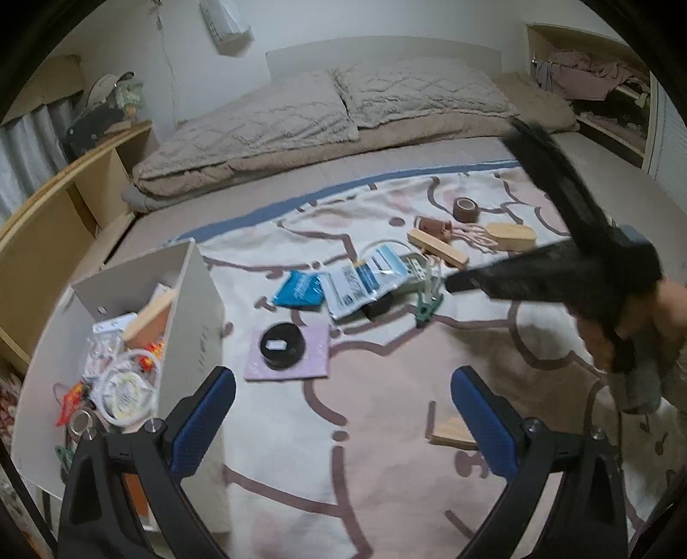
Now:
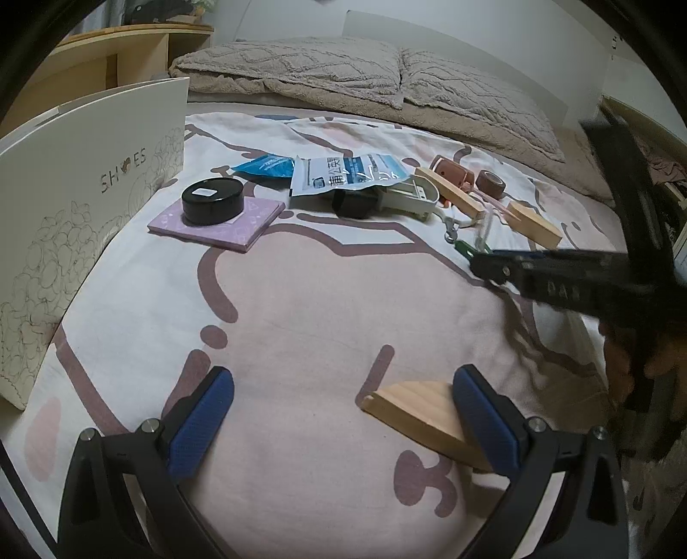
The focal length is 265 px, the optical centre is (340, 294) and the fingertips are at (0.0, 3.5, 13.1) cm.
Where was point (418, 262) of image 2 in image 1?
[434, 332]
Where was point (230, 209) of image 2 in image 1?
[299, 347]
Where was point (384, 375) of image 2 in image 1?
[435, 420]
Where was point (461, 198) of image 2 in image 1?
[448, 255]
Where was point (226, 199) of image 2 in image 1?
[295, 344]
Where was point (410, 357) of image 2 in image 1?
[446, 402]
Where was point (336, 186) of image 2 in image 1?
[361, 300]
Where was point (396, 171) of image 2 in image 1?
[396, 266]
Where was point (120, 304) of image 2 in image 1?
[268, 441]
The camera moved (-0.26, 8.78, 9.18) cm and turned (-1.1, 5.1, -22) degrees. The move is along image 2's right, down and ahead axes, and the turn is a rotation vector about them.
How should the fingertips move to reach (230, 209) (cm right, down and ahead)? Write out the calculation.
In image 1: (299, 347)
Lens distortion: too large to triangulate
Depth ~ 17.0 cm
Right of the camera ~ -7.9 cm
Down from the camera ~ -6.1 cm
From the fingertips = (right, down, depth) - fingertips = (-7.9, -6.1, 17.0) - (0.0, 3.5, 13.1) = (-7.9, -9.6, 3.9) cm
Between the fingers? no
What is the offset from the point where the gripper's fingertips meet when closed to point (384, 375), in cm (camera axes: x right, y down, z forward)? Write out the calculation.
In image 1: (435, 420)
Lens distortion: too large to triangulate
Depth ~ 11.5 cm
Right of the camera ~ 2.0 cm
Down from the camera ~ 3.7 cm
From the fingertips = (right, down, depth) - fingertips = (2.0, 3.7, 11.5) - (0.0, 3.5, 13.1) = (2.0, 0.2, -1.6) cm
Between the fingers? maybe
